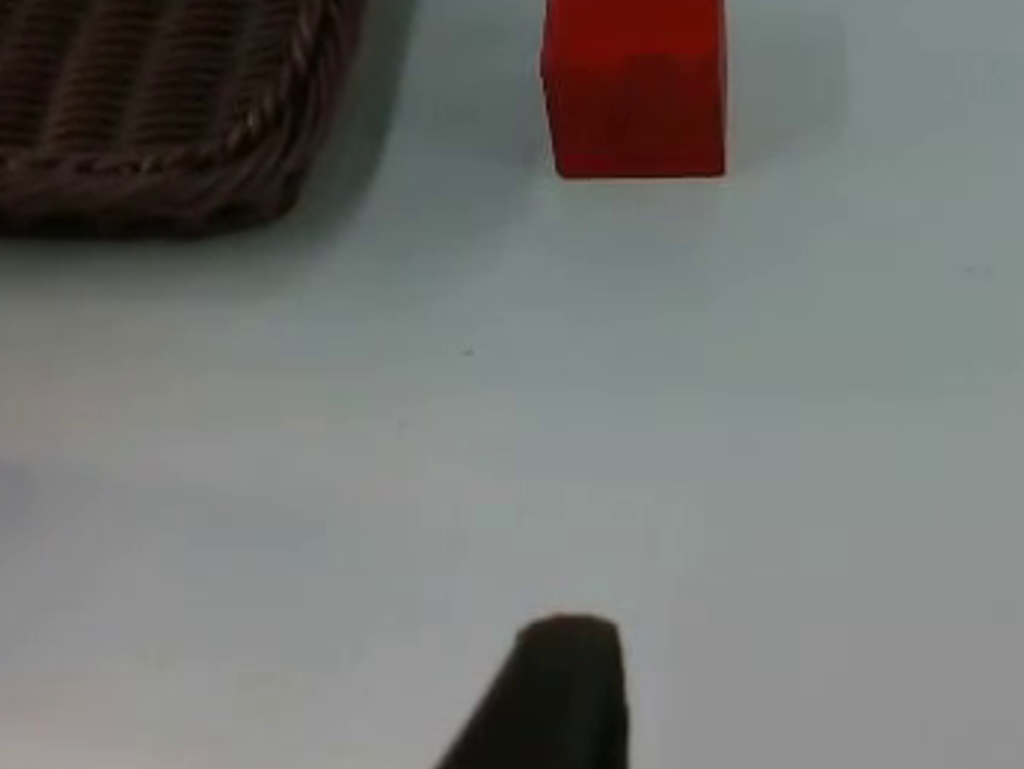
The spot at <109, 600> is 0 millimeters above the table.
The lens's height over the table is 385 millimeters.
